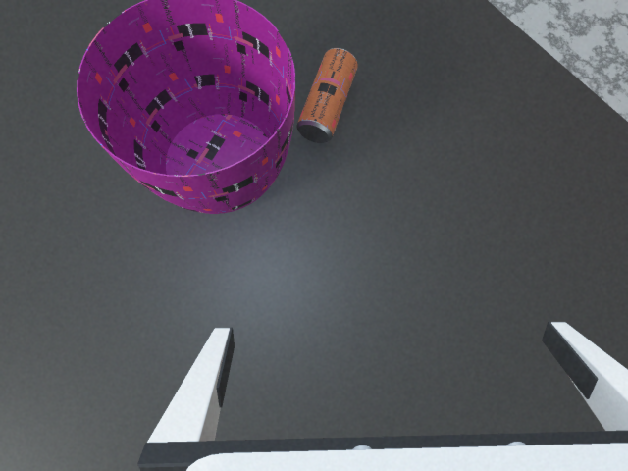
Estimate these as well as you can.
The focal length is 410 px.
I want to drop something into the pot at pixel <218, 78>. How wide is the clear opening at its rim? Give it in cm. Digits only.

21.1

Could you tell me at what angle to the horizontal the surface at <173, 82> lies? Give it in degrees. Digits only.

79

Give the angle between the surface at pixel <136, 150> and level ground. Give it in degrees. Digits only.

78

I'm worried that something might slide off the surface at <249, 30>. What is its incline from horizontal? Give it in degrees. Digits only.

89

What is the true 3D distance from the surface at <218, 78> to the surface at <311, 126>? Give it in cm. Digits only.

14.2

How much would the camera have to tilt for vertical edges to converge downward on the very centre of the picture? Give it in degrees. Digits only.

16

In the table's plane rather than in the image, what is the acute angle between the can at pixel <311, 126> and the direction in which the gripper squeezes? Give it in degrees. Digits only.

70

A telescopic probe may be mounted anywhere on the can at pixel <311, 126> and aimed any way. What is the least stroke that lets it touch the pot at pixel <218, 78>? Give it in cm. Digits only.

2.9

